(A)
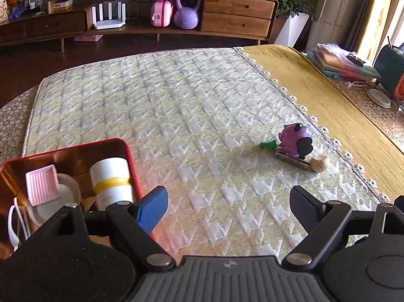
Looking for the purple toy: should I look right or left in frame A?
right
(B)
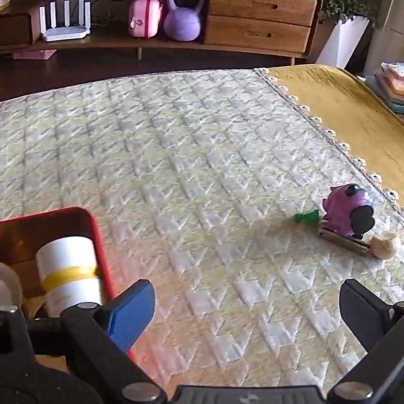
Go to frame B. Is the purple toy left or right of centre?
right
